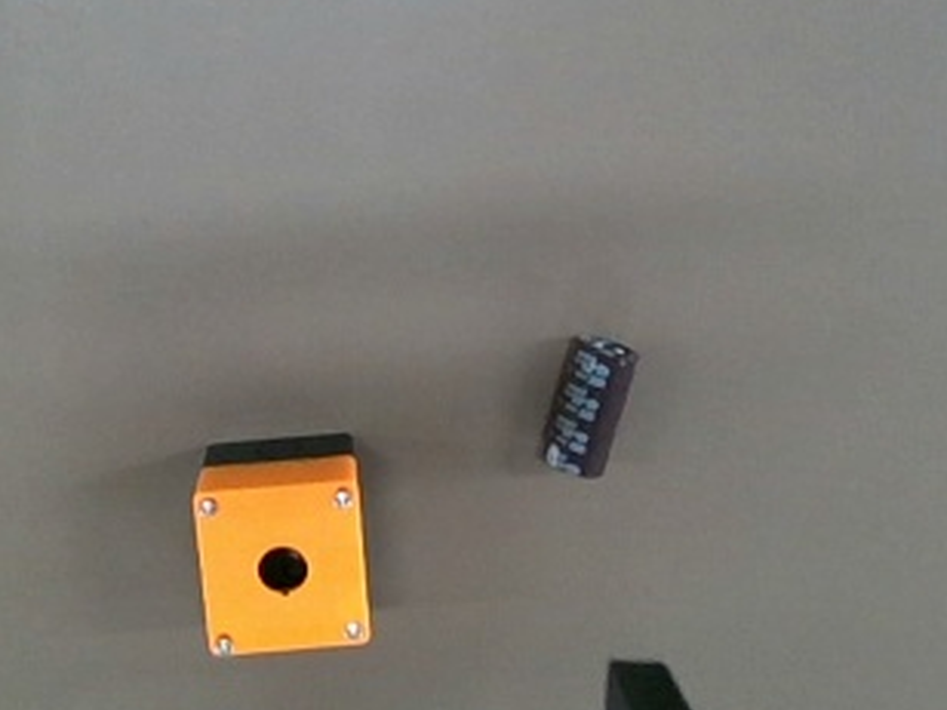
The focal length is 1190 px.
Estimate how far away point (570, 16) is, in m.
0.534
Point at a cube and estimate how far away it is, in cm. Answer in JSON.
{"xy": [278, 557], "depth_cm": 53.2}
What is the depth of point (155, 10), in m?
0.530
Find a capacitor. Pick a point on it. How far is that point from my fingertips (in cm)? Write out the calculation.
Where the fingertips would meet: at (267, 689), depth ≈ 16.4 cm
Capacitor: at (588, 404), depth ≈ 54.6 cm
Ahead = object depth − fingertip depth = 54.6 − 16.4 = 38.2 cm
Right of the fingertips ≈ 12.2 cm
Down from the fingertips ≈ 0.8 cm
Distance = √(ahead² + right² + down²) = √(38.2² + 12.2² + 0.8²) = 40.1 cm
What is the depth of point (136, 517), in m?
0.576
